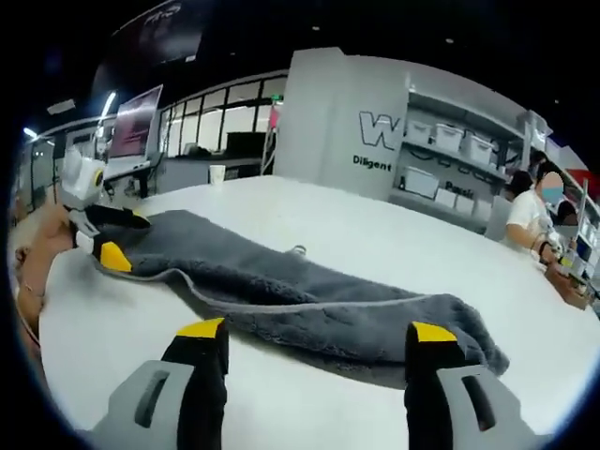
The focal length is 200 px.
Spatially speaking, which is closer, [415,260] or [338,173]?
[415,260]

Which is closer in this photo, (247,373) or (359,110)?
(247,373)

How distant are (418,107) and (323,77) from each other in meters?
1.36

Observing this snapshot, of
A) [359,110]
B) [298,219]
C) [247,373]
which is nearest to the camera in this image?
[247,373]

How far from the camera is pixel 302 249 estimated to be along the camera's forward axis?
36.1cm

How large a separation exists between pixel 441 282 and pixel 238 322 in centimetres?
35.8

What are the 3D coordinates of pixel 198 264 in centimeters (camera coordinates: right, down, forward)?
(-13.0, 3.7, 20.3)

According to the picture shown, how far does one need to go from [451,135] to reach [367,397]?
214.7cm

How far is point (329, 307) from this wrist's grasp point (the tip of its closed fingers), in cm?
7.2

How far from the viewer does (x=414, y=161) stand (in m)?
2.17

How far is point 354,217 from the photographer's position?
600 millimetres

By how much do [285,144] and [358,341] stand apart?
2.87m

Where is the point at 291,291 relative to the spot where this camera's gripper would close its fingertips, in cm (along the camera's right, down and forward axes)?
(-3.2, 0.7, 7.9)

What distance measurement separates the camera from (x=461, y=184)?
1.98m

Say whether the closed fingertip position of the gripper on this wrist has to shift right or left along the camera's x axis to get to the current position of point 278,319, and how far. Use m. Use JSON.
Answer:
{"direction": "left", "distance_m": 0.041}

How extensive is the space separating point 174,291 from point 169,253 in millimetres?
88

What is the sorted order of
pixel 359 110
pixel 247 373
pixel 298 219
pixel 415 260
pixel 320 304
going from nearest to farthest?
pixel 247 373, pixel 320 304, pixel 415 260, pixel 298 219, pixel 359 110

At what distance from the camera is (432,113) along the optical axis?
1.80 metres

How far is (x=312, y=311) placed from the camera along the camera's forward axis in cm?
18.9

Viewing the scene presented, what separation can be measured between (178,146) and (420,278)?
6371 millimetres

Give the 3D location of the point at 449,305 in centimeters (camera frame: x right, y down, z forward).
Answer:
(20.3, 10.5, 22.3)

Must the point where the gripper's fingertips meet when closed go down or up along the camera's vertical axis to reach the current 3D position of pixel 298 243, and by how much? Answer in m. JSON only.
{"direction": "up", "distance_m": 0.035}

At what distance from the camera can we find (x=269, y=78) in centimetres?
296.7

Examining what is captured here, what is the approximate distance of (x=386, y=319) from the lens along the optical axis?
0.21 metres

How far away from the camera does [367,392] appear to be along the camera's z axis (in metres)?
0.13

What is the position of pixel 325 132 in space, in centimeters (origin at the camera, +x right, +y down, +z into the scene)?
(21.1, -137.1, 245.6)

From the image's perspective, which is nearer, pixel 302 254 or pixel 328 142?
pixel 302 254
